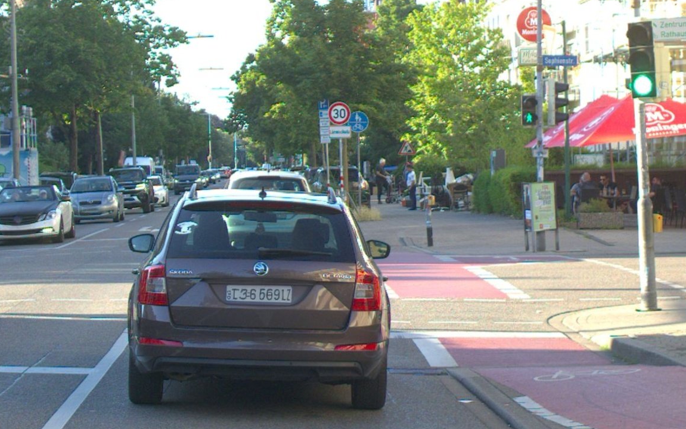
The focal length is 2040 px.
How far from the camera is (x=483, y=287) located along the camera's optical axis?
85.5 feet

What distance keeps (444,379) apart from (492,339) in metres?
3.21

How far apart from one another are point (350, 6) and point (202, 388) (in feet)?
151

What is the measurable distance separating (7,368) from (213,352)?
161 inches

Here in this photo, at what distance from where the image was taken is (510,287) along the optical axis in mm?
25959

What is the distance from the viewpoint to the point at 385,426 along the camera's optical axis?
1295cm

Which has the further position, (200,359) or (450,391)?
(450,391)

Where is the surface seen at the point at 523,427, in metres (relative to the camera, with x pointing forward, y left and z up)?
(13.18, -1.16, -1.36)

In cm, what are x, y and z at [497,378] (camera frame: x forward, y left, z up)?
(1627, -123, -129)

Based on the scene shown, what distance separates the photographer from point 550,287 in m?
26.0

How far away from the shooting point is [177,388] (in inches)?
517

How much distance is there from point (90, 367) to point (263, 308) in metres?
4.40

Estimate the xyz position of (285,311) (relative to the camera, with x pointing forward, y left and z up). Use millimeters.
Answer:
(12456, 349, -589)

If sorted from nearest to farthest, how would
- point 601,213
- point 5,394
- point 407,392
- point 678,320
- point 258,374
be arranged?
1. point 258,374
2. point 5,394
3. point 407,392
4. point 678,320
5. point 601,213

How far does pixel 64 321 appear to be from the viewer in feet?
68.0

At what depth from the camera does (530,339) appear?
64.5 ft

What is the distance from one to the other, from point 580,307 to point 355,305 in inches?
441

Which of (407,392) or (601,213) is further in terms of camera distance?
(601,213)

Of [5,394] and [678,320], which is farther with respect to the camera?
[678,320]

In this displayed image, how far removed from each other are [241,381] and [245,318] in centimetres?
39

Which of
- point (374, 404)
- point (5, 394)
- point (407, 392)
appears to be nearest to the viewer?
point (374, 404)

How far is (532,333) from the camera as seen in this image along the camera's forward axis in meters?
20.2

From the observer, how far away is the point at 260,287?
12441 mm
